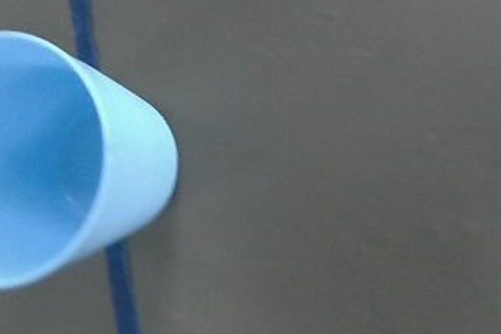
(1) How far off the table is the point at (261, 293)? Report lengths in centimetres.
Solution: 0.0 cm
